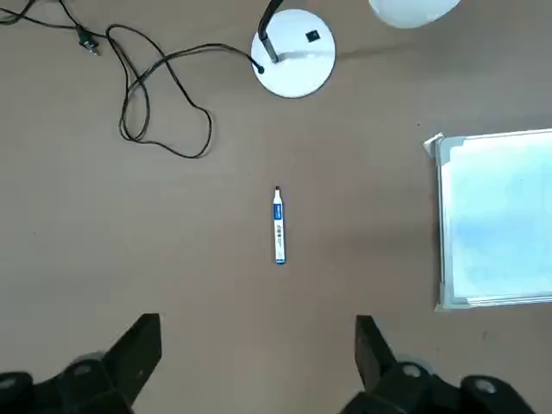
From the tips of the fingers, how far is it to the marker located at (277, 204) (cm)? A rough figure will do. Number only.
43
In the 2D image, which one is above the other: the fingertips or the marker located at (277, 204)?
the marker located at (277, 204)
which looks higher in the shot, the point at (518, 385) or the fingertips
the fingertips
